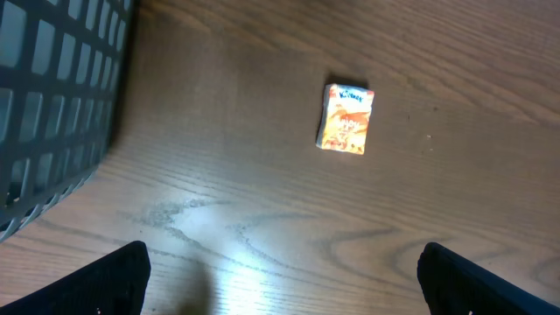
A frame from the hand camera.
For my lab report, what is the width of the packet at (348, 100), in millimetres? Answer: 52
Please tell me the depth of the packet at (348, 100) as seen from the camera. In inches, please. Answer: 12.2
